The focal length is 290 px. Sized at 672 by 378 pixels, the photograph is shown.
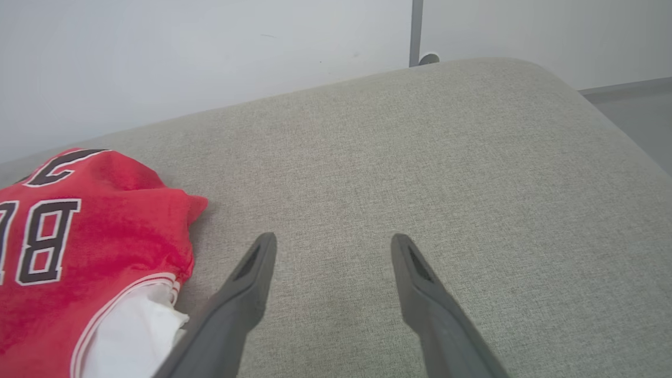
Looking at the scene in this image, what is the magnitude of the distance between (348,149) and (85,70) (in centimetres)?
48.4

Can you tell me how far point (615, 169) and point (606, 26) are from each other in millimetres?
630

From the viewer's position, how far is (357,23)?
49.3 cm

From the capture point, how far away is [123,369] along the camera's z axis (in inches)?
6.32

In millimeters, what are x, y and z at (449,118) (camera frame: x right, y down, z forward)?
(116, -72, 305)

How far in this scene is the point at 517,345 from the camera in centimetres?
17.3

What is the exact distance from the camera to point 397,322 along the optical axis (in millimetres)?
188

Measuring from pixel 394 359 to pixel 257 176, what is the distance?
18.8 centimetres

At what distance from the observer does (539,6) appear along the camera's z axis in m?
0.580

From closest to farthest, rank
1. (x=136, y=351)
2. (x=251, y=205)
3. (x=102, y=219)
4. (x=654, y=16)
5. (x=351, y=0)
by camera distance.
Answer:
1. (x=136, y=351)
2. (x=102, y=219)
3. (x=251, y=205)
4. (x=351, y=0)
5. (x=654, y=16)

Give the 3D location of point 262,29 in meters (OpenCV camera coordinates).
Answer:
(-0.119, -0.259, 0.475)

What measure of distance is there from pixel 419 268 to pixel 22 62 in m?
0.664

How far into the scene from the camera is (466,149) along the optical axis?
274 mm

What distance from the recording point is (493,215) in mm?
227

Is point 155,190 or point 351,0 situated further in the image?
point 351,0

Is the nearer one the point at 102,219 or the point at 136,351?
the point at 136,351

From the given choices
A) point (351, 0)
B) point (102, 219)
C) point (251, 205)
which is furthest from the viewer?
point (351, 0)

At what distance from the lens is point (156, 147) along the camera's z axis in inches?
13.25

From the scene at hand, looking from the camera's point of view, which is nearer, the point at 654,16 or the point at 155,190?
the point at 155,190

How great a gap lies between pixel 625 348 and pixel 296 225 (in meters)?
0.221

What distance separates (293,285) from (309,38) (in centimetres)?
43.4

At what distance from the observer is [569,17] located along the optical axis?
0.605 meters

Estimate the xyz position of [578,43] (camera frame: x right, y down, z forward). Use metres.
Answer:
(0.543, -0.327, 0.652)
